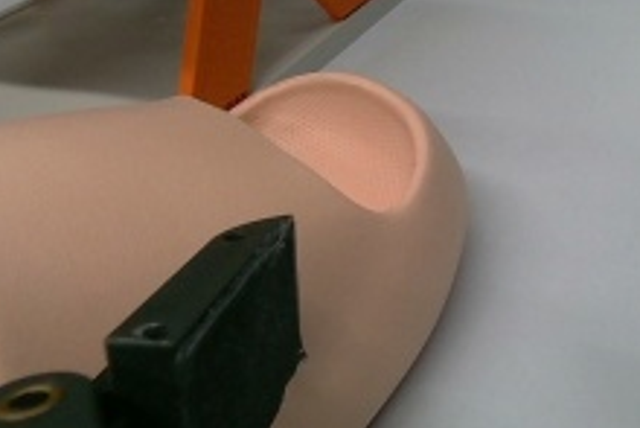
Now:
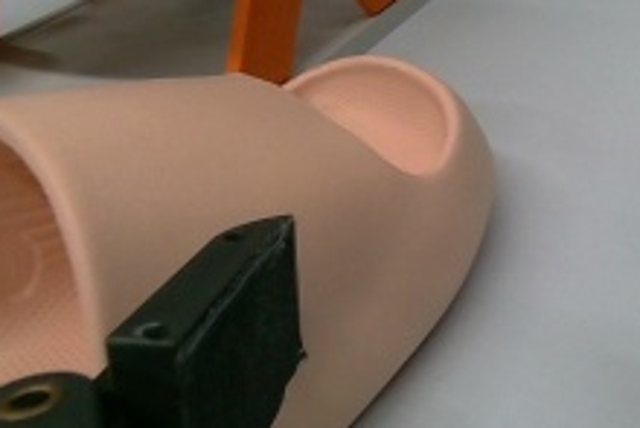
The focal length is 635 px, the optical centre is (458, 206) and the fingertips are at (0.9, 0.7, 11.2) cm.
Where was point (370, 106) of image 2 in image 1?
[333, 127]
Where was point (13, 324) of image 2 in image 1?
out of view
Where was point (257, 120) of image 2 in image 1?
[202, 152]
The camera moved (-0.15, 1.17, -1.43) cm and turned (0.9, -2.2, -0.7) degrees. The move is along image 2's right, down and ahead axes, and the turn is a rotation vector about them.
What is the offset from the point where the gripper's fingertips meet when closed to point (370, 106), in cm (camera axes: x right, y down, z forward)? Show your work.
In image 1: (333, 127)
Lens distortion: small
Corrected for the turn = (333, 127) rotated by (-0.9, 2.2, 0.7) degrees = (359, 136)
Disparity in y = 136 - 106 = 30 px
Pixels from centre = 136 - 206 = -70 px
Depth = (focal length * move down - pixels from centre * move ahead) / disparity = (635 * 1.17 - (-70) * (-1.43)) / 30 = (742.95 - 100.1) / 30 = 642.85 / 30 = 21.4 cm
Right of the camera = (x - centre x) * depth / focal length = (370 - 458) * 21.4 / 635 = -3.0 cm
Down from the camera = (y - centre y) * depth / focal length = (106 - 206) * 21.4 / 635 = -3.4 cm
From the fingertips = (right, down, depth) - fingertips = (-3.0, -3.4, 21.4) - (0.9, 0.7, 11.2) = (-3.9, -4.1, 10.2) cm
If I closed now, would that point be between the fingertips? no
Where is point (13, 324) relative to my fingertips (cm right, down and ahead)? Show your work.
In image 1: out of view, so can't triangulate
Estimated depth: about 15.8 cm
Right of the camera = (x - centre x) * depth / focal length = (13 - 458) * 15.8 / 635 = -11.1 cm
Down from the camera = (y - centre y) * depth / focal length = (324 - 206) * 15.8 / 635 = 2.9 cm
From the fingertips = (right, down, depth) - fingertips = (-11.1, 2.9, 15.8) - (0.9, 0.7, 11.2) = (-12.0, 2.2, 4.6) cm
If I closed now, would that point be between the fingertips? no
